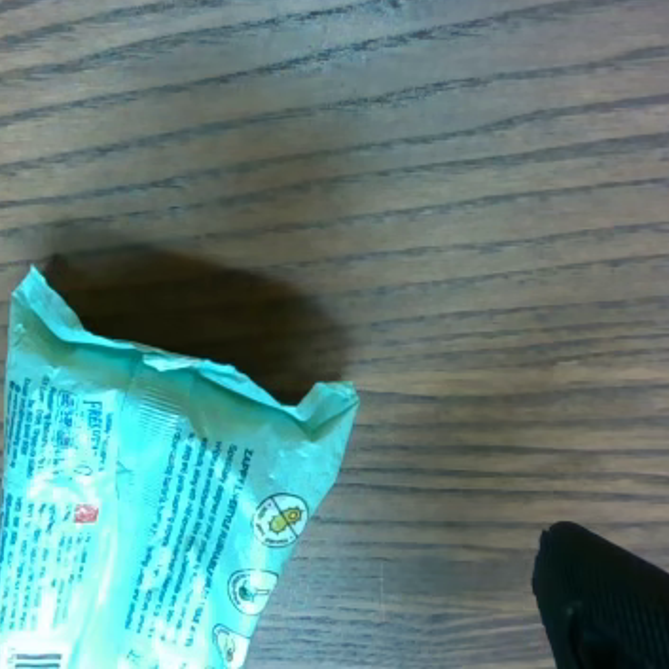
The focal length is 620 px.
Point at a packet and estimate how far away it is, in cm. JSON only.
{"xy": [167, 476], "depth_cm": 13.1}
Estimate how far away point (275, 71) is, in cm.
13.3
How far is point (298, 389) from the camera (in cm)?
15.3
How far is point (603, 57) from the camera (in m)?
0.130
